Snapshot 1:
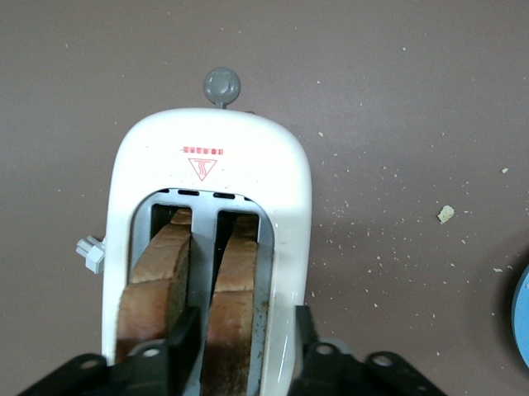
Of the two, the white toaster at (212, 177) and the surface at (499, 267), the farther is the surface at (499, 267).
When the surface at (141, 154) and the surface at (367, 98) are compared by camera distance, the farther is the surface at (367, 98).
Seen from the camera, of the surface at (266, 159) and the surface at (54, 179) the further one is the surface at (54, 179).
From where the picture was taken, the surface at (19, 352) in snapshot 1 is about 38.5 cm away.
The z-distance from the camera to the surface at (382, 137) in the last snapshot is 33.7 cm.
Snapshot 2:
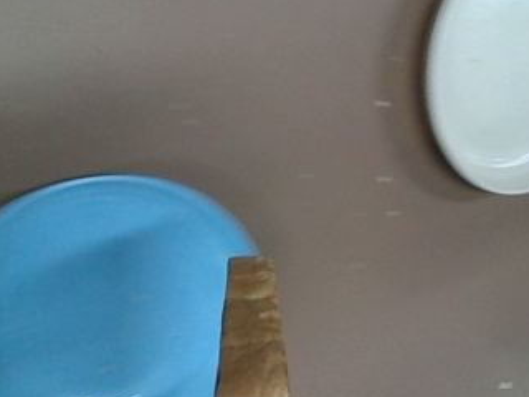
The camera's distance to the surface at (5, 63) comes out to 33.8 cm.
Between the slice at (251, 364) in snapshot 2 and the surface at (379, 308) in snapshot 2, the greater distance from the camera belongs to the surface at (379, 308) in snapshot 2.
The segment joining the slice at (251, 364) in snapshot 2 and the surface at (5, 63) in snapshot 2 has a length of 25.3 cm.
